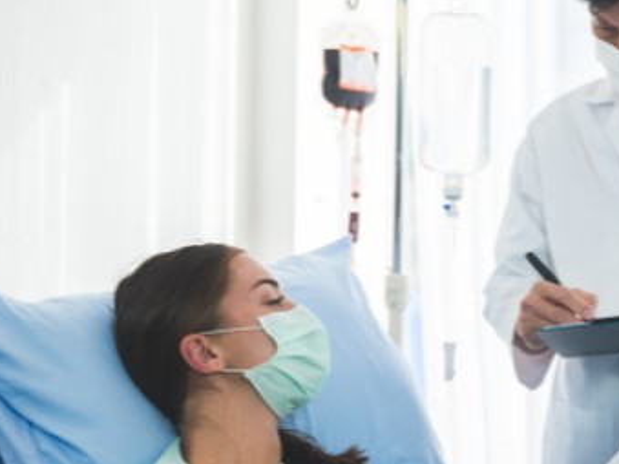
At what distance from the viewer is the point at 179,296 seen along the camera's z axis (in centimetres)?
143

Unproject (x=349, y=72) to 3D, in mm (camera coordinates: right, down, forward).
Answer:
(104, -401, 2488)

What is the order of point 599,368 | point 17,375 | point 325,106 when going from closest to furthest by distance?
1. point 17,375
2. point 599,368
3. point 325,106

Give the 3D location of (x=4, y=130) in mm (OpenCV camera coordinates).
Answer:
(-671, -226, 2315)

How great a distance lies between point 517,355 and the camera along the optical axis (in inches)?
65.9

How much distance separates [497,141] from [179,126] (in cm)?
86

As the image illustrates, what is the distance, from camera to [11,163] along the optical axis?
7.65ft

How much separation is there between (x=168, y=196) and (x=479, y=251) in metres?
0.84

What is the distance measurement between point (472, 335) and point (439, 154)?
0.49 m

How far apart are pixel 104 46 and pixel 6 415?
1409mm

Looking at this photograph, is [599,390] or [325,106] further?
[325,106]

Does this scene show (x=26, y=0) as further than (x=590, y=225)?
Yes

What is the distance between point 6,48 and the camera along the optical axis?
231 cm

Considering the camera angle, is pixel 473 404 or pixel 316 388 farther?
pixel 473 404

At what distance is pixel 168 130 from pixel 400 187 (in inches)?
26.8

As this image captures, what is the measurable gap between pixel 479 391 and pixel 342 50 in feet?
3.10

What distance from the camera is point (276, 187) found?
2908mm

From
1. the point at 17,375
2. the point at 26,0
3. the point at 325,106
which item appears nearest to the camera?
the point at 17,375

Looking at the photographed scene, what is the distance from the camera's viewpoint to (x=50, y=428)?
1.29 meters

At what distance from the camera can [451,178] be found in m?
2.27

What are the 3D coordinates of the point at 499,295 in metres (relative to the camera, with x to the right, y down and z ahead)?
(0.33, 0.11, 1.67)

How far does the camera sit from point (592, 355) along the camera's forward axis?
1512mm

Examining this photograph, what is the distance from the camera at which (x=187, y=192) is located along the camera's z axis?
274cm
